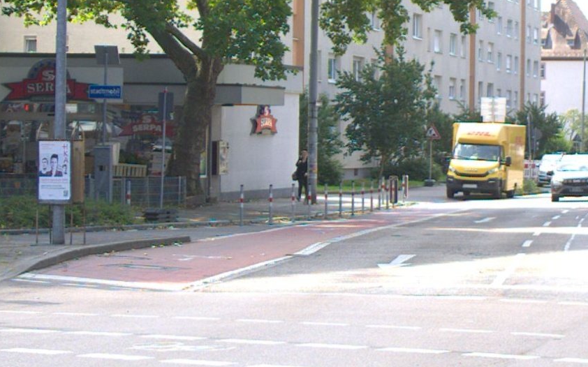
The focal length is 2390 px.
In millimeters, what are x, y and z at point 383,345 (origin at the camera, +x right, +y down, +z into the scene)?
(670, 1207, 17960)

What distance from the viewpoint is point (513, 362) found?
1675 cm

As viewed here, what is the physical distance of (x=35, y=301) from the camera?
2360cm

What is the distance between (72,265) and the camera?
2927cm

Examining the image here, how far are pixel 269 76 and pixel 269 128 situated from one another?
663 cm

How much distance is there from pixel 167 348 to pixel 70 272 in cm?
1066

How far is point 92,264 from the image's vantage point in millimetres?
29888

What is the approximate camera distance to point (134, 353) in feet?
55.5

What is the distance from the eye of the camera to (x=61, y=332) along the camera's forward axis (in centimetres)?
1909

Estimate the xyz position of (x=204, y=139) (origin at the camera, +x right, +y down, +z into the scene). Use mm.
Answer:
(-2479, -1227, 66116)

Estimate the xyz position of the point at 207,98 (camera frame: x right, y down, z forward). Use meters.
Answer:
(-2.40, -2.37, 66.30)

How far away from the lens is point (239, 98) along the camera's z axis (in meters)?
73.1

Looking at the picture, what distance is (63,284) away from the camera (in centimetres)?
2586

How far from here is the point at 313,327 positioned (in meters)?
20.0
